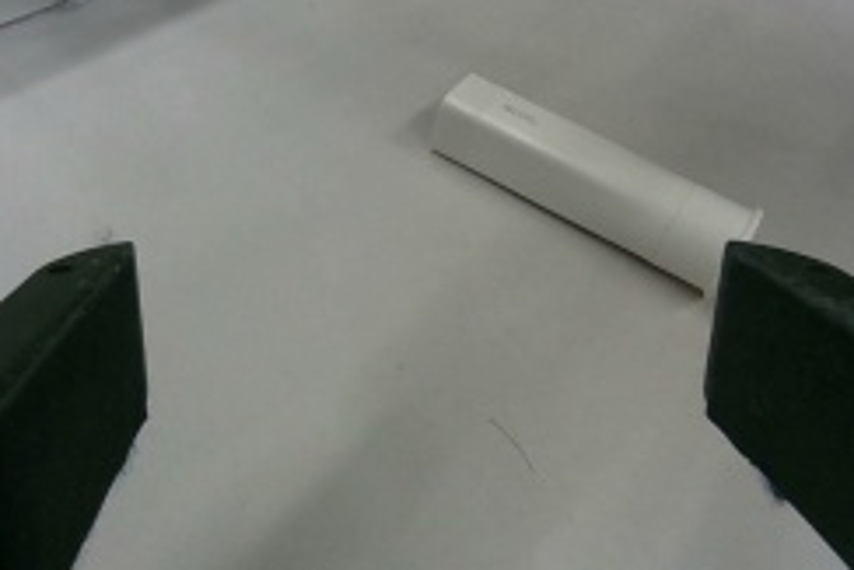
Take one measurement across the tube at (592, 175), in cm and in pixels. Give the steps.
Actual size ~ 2.4 cm
Edge pixels: (571, 221), (608, 142)
Apparent size = sqrt((608 - 571)**2 + (221 - 142)**2) = 87 px
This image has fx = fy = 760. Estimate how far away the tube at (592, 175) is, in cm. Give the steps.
Depth = focal length * actual size / apparent size = 760 * 2.4 / 87 = 21.0 cm
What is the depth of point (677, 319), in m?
0.200
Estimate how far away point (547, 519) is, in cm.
15.8
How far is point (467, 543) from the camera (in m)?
0.152
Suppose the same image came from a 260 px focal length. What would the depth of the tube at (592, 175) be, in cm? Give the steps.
Depth = focal length * actual size / apparent size = 260 * 2.4 / 87 = 7.2 cm
